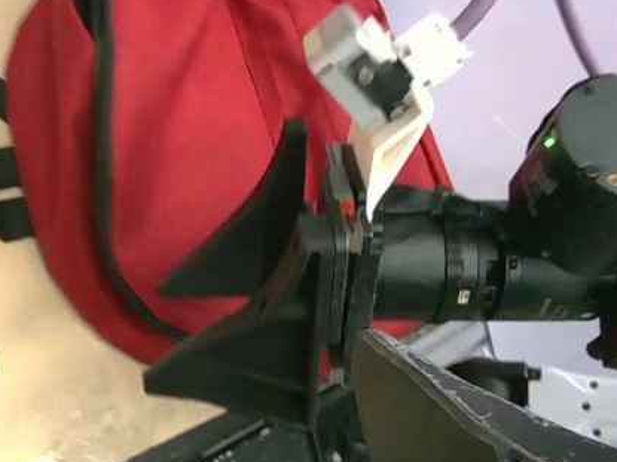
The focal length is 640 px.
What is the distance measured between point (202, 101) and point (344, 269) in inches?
8.50

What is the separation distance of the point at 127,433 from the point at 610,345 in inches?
10.71

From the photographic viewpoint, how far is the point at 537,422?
0.320 feet

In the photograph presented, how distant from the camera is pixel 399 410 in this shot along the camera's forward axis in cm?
11.8

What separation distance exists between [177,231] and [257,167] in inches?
3.79

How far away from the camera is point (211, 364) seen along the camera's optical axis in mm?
282

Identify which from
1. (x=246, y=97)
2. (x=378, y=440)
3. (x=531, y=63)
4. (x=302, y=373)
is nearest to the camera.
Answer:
(x=378, y=440)

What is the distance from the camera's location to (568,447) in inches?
3.41

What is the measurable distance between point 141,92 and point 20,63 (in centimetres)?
7.6

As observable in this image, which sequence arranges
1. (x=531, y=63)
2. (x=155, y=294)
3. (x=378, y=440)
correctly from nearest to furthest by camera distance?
(x=378, y=440) → (x=155, y=294) → (x=531, y=63)

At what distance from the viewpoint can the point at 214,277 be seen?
34.5 cm

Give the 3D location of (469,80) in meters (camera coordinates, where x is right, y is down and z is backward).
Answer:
(0.188, -0.181, -0.813)

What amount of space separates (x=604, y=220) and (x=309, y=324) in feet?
0.36

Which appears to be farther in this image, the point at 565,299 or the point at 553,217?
the point at 565,299

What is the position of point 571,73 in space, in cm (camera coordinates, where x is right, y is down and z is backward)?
(28.1, -17.2, -75.3)

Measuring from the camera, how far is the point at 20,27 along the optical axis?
376 millimetres

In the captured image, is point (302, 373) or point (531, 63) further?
point (531, 63)

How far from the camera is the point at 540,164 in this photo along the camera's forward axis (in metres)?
0.25

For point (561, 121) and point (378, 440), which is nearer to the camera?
point (378, 440)

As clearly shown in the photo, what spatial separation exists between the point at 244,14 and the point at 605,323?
314mm

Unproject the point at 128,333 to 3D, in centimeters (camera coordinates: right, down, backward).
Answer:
(-11.1, 6.3, -38.3)

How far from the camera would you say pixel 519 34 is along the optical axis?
2.547 feet

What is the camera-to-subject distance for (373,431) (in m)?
0.13
